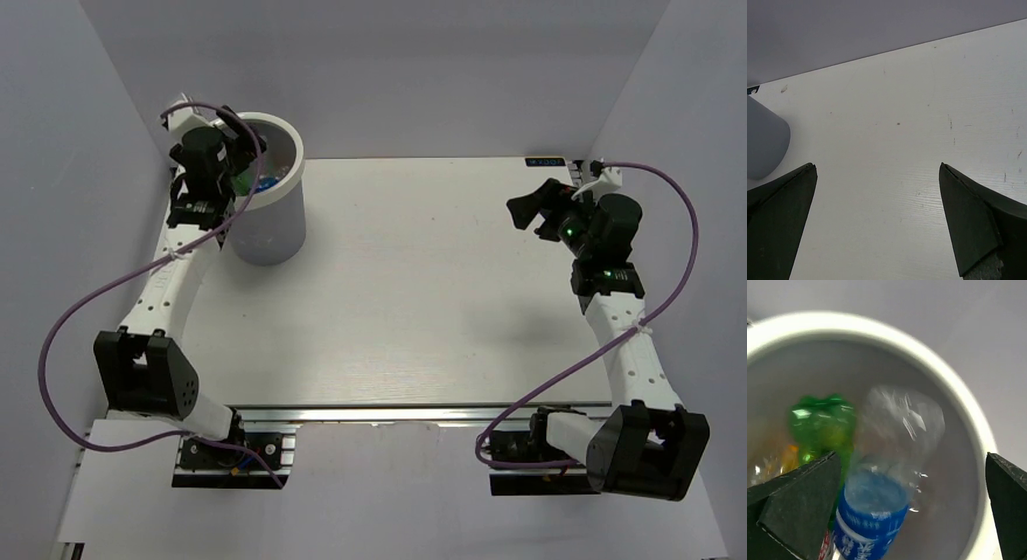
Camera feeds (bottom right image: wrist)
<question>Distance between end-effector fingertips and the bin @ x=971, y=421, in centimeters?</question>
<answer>The bin @ x=971, y=421 is 13.7 centimeters away.</answer>
